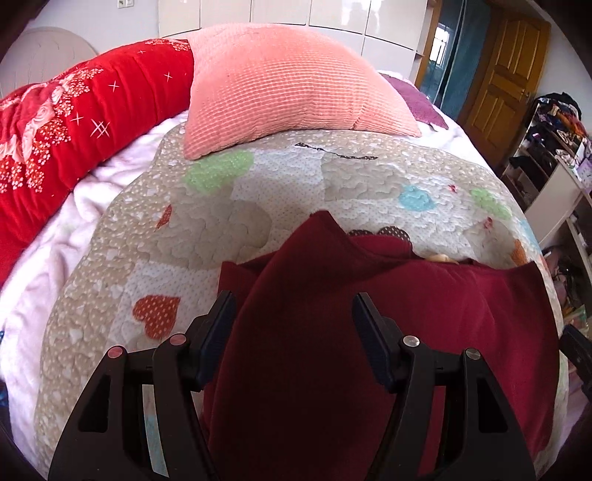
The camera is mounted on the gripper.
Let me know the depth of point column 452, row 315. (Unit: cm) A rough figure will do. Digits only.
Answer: 14
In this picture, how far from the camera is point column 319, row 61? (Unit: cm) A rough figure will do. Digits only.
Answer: 26
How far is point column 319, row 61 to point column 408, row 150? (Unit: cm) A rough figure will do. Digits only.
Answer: 21
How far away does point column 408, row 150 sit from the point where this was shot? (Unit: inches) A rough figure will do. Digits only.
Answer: 13
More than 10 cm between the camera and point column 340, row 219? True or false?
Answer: True
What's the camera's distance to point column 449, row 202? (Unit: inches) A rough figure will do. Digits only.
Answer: 10
